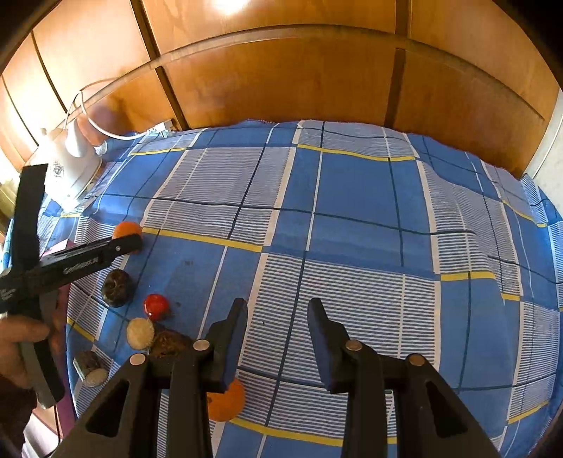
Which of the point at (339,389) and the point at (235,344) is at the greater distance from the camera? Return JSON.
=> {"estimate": "point at (235,344)"}
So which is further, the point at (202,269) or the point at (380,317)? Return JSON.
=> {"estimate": "point at (202,269)"}
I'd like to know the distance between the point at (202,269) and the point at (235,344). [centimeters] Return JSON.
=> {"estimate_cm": 13.2}
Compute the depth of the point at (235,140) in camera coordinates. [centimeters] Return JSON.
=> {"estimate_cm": 29.5}
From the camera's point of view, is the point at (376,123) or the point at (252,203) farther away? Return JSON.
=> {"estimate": "point at (376,123)"}
